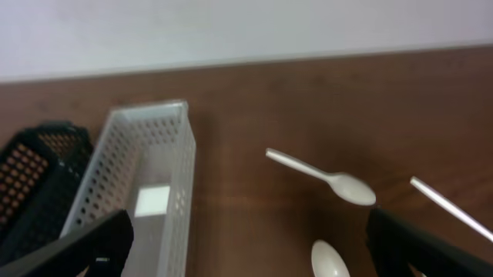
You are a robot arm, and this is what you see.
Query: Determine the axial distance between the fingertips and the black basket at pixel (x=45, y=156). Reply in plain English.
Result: Estimated 0.279m.
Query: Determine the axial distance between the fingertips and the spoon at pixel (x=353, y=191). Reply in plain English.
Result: Estimated 0.212m.
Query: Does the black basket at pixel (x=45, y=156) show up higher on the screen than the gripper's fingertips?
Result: Yes.
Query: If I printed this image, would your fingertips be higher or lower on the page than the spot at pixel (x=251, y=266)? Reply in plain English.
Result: In the image, the fingertips appear higher than the spot at pixel (x=251, y=266).
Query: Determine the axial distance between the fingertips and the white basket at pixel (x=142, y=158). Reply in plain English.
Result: Estimated 0.300m.
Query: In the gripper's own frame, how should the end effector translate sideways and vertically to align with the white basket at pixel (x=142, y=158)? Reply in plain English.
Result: It's 0.175m to the left and 0.139m down in the gripper's frame.
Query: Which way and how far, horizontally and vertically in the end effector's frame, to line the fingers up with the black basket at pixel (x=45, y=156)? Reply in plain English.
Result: The in-plane displacement from the gripper axis to the black basket at pixel (x=45, y=156) amounts to 0.326m to the left and 0.124m down.
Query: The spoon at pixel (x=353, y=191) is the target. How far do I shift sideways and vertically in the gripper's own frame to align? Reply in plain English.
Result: Aligning the claw with the spoon at pixel (x=353, y=191) in the gripper's frame takes 0.149m to the right and 0.140m down.
